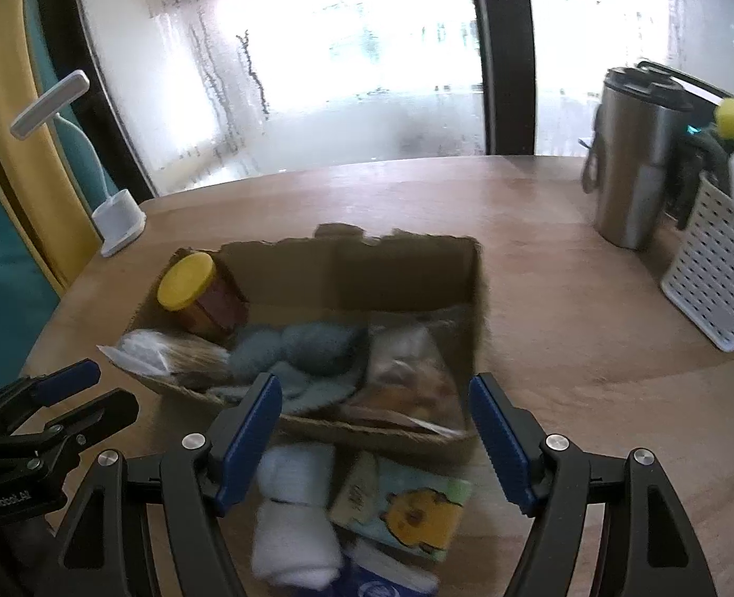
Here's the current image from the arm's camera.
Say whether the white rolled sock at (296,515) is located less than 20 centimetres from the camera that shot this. yes
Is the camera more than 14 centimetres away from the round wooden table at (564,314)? yes
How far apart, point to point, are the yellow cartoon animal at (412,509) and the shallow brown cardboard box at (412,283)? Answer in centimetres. 14.6
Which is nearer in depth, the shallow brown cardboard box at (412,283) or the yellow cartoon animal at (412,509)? yellow cartoon animal
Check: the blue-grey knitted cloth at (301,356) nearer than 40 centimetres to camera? yes
